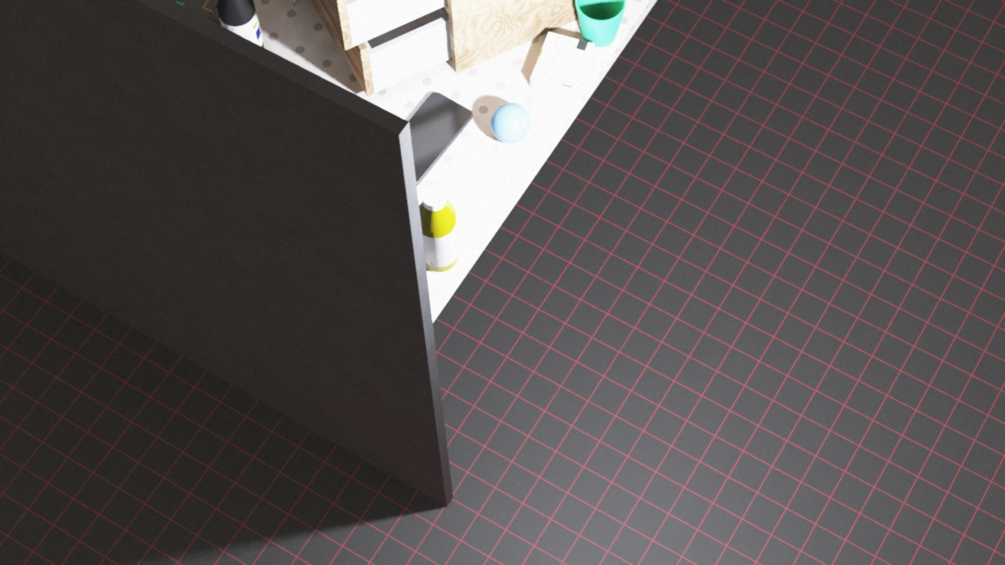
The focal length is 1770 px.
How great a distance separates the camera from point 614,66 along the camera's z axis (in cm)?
328.5

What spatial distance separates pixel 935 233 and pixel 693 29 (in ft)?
1.97

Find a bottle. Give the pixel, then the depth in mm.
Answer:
[439, 230], 2269 mm

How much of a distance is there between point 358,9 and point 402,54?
0.15 m

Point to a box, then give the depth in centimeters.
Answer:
[562, 66], 248.5 centimeters

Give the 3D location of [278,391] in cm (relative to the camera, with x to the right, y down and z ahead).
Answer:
(-36.6, 17.9, 288.4)

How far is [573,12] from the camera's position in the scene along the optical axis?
2537mm

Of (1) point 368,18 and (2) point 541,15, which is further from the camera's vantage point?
(2) point 541,15

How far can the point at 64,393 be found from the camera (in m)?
2.99

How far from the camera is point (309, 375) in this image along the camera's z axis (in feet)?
8.94

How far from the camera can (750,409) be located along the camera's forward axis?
116.45 inches

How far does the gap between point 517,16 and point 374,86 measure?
222mm

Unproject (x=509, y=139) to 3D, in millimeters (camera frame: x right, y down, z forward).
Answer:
(10, -197, 2427)

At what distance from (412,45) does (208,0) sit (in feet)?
1.02

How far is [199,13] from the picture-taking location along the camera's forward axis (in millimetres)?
2499

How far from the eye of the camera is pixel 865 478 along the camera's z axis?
289.7 centimetres

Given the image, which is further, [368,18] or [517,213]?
[517,213]

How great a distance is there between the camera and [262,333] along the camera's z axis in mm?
2684
